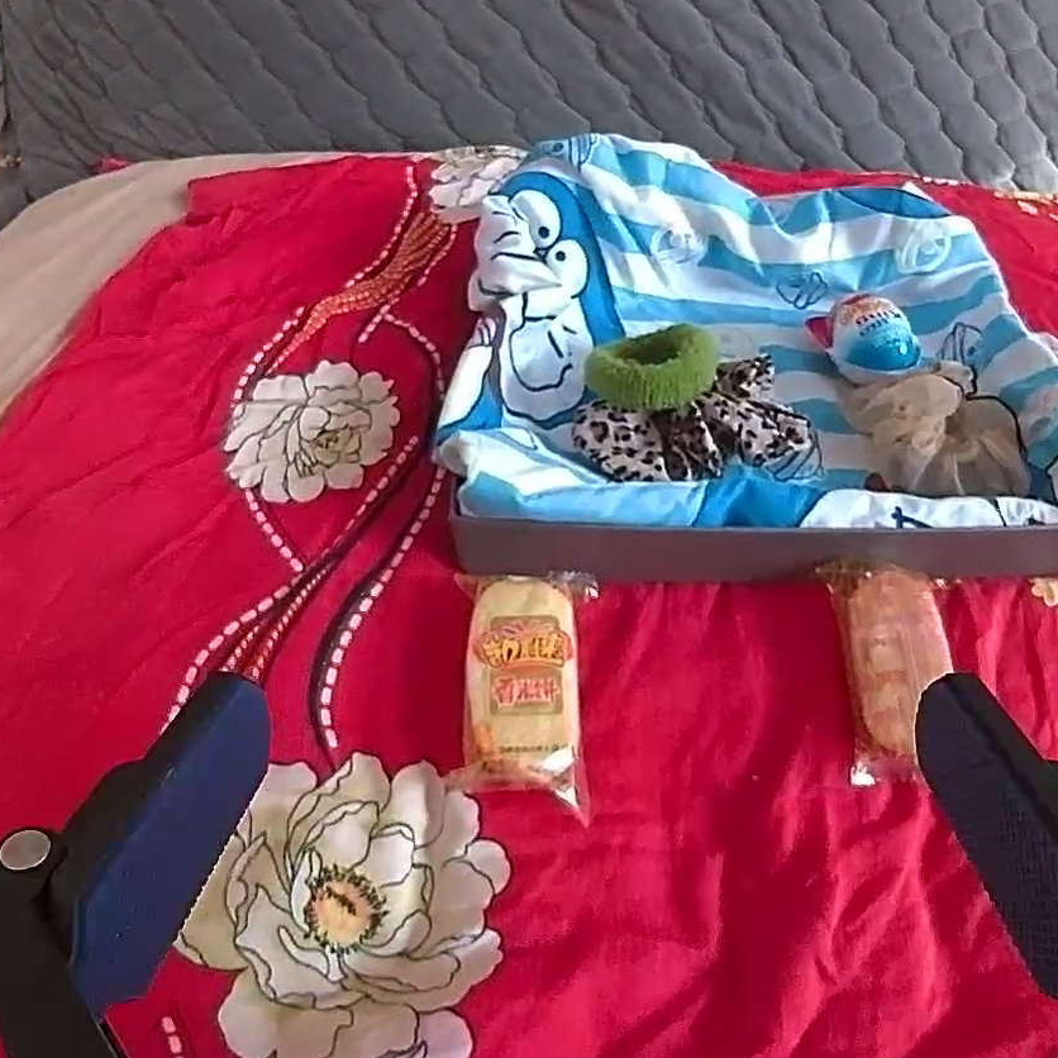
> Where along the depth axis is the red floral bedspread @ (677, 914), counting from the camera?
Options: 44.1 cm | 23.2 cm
23.2 cm
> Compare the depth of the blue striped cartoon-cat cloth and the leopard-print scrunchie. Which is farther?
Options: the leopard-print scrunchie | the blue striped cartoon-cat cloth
the blue striped cartoon-cat cloth
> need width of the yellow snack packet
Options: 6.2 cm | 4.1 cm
4.1 cm
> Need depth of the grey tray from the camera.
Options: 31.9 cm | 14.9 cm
31.9 cm
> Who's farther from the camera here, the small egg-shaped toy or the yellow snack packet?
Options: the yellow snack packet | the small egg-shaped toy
the small egg-shaped toy
